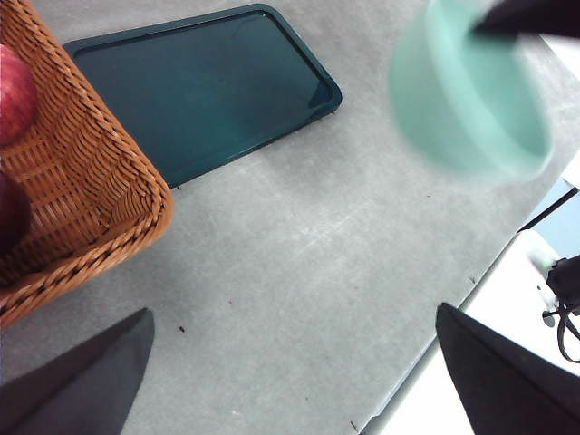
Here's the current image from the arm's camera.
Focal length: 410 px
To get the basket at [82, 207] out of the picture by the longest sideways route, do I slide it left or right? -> Right
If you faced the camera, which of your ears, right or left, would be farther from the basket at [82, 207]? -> Left
